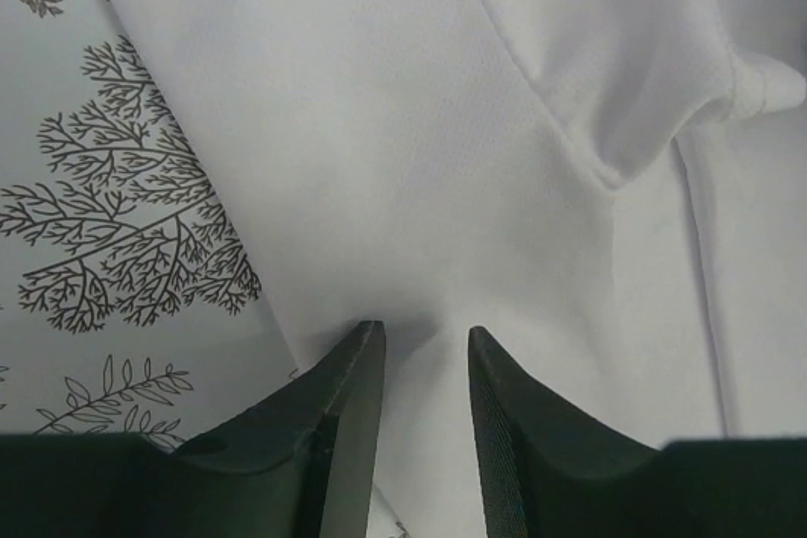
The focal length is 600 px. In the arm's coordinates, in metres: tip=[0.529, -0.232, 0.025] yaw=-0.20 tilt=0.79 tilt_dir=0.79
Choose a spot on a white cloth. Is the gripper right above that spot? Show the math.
White cloth: at (418, 85)
Where the gripper would land: (403, 326)
Gap right in the picture ~ 0.003 m
Gap up in the picture ~ 0.061 m
Picture right, in the arm's axes = (cos(yaw), sin(yaw)) = (cos(-0.20), sin(-0.20)) = (0.980, -0.199)
Picture up, in the arm's axes = (-sin(yaw), cos(yaw)) = (0.199, 0.980)
Move = gap right * picture right + gap up * picture up = 0.003 * (0.980, -0.199) + 0.061 * (0.199, 0.980) = (0.015, 0.059) m
Goal = tip + move = (0.529, -0.232) + (0.015, 0.059) = (0.544, -0.173) m
Length of the move = sqrt(0.015**2 + 0.059**2) = 0.061 m
Lined up (within 0.02 m)? 0.061 >= 0.02, so no
